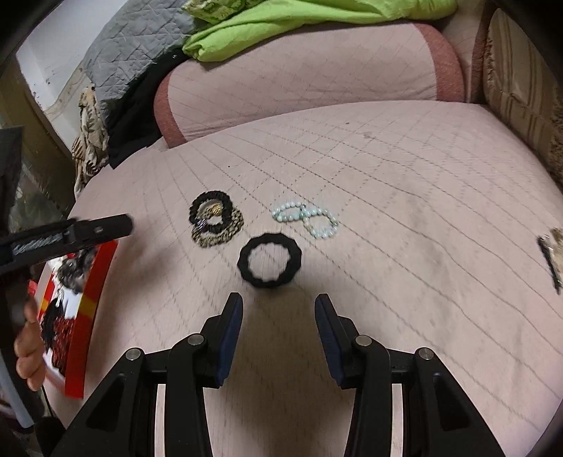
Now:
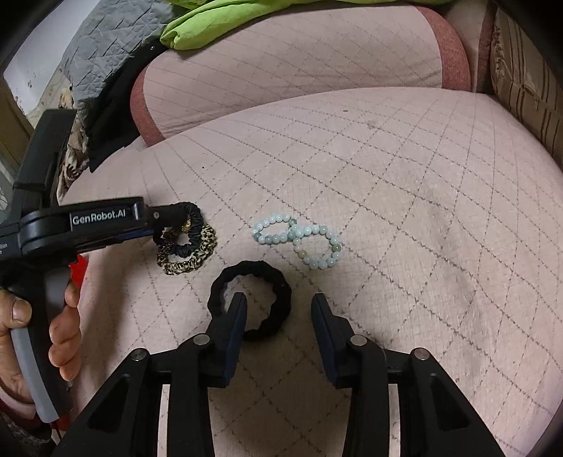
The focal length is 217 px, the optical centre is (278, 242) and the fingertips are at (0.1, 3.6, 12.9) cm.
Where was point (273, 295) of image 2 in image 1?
[288, 256]
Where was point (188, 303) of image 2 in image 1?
[218, 268]
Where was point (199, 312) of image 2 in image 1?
[228, 274]
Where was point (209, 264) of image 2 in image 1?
[237, 238]
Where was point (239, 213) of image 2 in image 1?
[261, 201]
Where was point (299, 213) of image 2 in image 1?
[308, 201]
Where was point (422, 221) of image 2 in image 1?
[400, 207]
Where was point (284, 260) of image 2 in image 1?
[296, 232]
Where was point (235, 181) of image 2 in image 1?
[257, 178]
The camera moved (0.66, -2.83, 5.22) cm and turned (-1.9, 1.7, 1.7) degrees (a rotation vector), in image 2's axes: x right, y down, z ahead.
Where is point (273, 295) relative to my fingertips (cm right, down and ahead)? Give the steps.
Match in image 1: (288, 256)
Lens distortion: small
Without the rotation = (288, 256) rotated by (1.9, -1.7, -1.7) degrees = (282, 249)
Parallax in y = 249 - 295 = -46 px
Pixels from centre = 249 - 242 = 7 px
Depth = (focal length × move down - pixels from centre × move ahead) / parallax = (217 × (-2.83) - 7 × 5.22) / (-46) = (-614.11 - 36.54) / (-46) = -650.65 / (-46) = 14.1 cm
Right of the camera = (x - centre x) × depth / focal length = (273 - 278) × 14.1 / 217 = -0.3 cm
Down from the camera = (y - centre y) × depth / focal length = (295 - 242) × 14.1 / 217 = 3.4 cm
From the fingertips = (right, down, depth) - fingertips = (-0.3, 3.4, 14.1) - (0.1, 3.6, 12.9) = (-0.4, -0.2, 1.2) cm
Would closing now pinch that exact spot? maybe
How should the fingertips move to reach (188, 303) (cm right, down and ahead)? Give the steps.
Match in image 1: (218, 268)
Lens distortion: too large to triangulate
Depth ≈ 15.2 cm
Right of the camera ≈ -6.9 cm
Down from the camera ≈ 4.7 cm
From the fingertips = (right, down, depth) - fingertips = (-6.9, 4.7, 15.2) - (0.1, 3.6, 12.9) = (-7.0, 1.1, 2.3) cm
Would closing now pinch that exact spot? no
